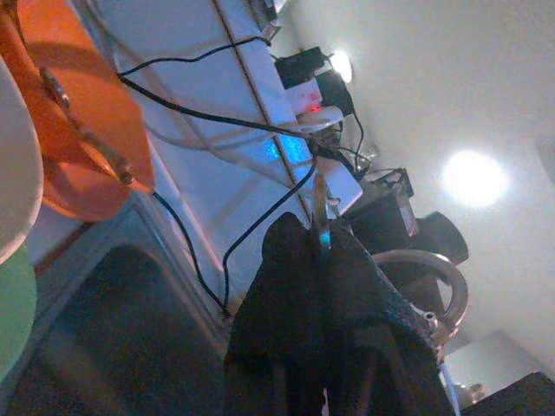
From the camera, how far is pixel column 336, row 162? 48.8 cm or so.
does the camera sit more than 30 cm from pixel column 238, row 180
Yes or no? Yes.
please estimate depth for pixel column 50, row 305 The camera is 21.3 cm from pixel column 50, row 305.
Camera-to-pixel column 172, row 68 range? 43.2 cm from the camera.
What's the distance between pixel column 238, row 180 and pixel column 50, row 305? Somewhere around 31.6 cm.
